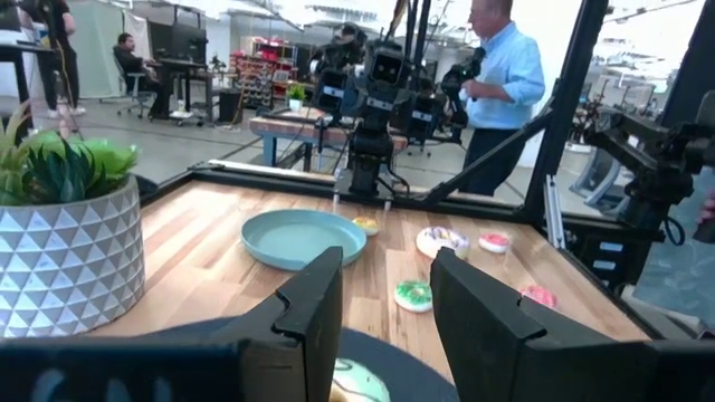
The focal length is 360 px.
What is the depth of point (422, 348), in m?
0.37
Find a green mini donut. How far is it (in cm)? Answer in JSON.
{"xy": [413, 292], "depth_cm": 44.5}
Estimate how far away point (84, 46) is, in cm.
441.5
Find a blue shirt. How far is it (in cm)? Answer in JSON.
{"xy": [503, 67], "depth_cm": 175.3}
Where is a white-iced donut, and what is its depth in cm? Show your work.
Position in the image: (436, 238)
Opposite edges: (416, 241), (468, 243)
Apparent span = √((468 − 416)² + (243 − 241)²) = 52 px
True span ≈ 8.4 cm
Distance = focal length × true span / apparent span = 360 × 8.4 / 52 = 58.2 cm
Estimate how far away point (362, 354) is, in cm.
34.7
